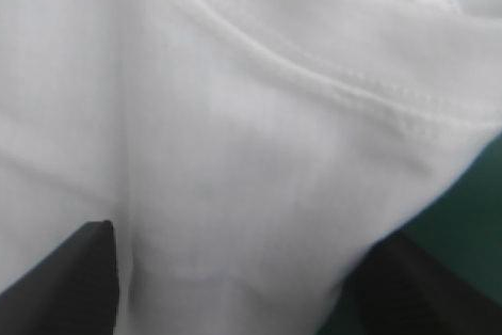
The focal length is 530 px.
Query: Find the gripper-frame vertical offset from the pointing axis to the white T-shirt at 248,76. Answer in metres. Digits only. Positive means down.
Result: -0.042
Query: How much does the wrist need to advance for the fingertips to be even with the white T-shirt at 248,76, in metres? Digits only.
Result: 0.006
